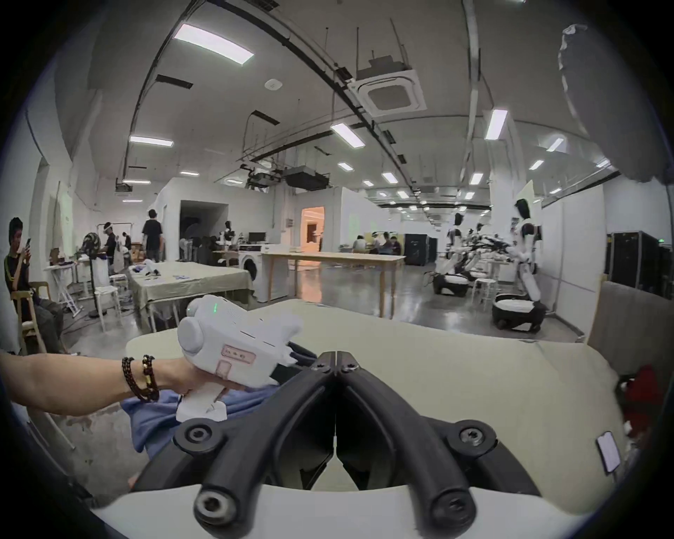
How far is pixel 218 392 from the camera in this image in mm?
217

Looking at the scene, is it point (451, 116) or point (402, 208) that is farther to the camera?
point (402, 208)

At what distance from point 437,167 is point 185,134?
1089.9 cm

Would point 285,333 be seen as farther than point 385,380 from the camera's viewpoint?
No

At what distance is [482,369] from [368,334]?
0.528m

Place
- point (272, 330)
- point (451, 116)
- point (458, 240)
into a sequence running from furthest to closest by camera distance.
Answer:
point (451, 116) > point (458, 240) > point (272, 330)

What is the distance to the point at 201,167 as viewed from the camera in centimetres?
659.1

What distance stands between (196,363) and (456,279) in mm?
3849

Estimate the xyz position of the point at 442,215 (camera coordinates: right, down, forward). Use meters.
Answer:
(4.532, -2.330, 7.618)

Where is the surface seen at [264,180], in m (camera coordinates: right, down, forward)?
(-2.991, -3.652, 7.291)

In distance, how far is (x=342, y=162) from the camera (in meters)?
8.455

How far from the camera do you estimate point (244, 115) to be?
4811mm

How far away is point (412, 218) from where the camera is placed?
8023mm

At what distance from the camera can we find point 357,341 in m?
0.824

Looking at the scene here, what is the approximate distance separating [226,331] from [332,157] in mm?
9643

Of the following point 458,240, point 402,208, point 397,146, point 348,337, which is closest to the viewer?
point 348,337

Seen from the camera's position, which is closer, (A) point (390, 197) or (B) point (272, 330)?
(B) point (272, 330)

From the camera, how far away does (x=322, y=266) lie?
7.822 m

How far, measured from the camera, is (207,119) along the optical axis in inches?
178.42

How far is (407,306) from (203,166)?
9316 mm

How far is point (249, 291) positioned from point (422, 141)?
25.769 ft

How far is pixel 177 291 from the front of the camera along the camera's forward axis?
1.333 meters

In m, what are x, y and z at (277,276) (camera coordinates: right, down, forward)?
(-0.881, 0.098, 2.872)
